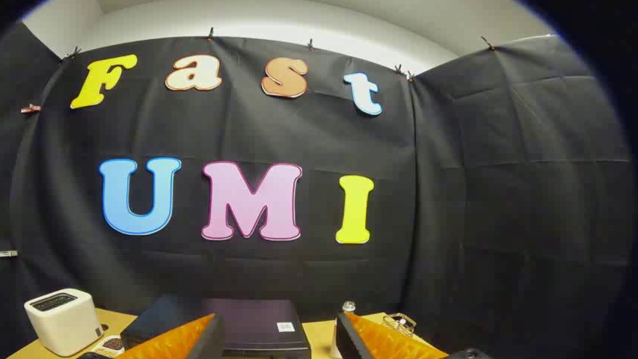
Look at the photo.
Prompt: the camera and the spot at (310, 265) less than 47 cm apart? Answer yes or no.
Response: no

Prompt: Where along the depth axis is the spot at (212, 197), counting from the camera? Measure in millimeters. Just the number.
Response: 797

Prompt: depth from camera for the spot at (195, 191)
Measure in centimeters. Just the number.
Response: 78.0

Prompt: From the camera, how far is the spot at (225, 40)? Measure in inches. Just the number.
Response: 38.1

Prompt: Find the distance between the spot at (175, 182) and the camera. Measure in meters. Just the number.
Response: 0.758

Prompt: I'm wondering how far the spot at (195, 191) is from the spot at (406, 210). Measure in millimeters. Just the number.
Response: 926

